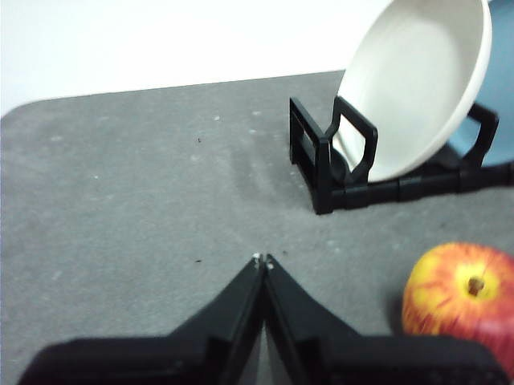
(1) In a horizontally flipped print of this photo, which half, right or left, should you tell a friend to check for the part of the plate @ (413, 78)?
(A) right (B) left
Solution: B
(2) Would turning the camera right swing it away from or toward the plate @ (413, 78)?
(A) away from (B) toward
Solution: B
